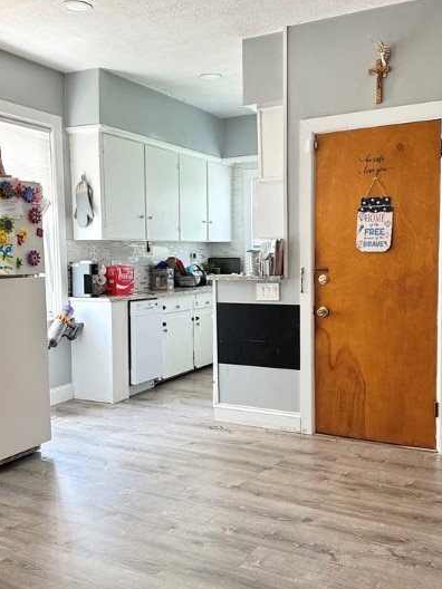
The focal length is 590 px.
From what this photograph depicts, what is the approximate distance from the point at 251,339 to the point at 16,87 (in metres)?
2.67

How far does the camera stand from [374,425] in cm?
389

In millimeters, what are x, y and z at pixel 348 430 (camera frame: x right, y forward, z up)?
(862, 3973, -916)

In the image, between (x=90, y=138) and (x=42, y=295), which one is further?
(x=90, y=138)

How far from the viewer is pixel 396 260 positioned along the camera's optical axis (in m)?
3.77

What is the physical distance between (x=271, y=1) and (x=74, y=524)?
3146mm

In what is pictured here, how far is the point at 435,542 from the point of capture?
2.55 meters

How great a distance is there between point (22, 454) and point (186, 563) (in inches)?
67.7

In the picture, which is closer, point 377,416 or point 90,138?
point 377,416

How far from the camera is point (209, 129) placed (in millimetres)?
6652

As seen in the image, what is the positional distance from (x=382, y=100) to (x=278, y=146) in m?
0.76

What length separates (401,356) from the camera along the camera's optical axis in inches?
148

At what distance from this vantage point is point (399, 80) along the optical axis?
12.1 feet

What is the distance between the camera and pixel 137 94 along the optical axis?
5433mm

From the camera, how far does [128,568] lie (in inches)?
92.4

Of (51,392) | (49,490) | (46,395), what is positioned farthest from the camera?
(51,392)

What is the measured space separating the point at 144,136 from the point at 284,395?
2.83 m

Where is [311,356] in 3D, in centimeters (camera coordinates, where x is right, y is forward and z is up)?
(62, 401, -42)

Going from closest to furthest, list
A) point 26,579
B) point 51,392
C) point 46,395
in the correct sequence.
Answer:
point 26,579 < point 46,395 < point 51,392

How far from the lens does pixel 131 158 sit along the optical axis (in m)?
5.36

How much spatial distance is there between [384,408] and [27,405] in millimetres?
2276

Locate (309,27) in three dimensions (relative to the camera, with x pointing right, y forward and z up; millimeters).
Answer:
(581, 3930, 1752)

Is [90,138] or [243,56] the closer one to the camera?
[243,56]
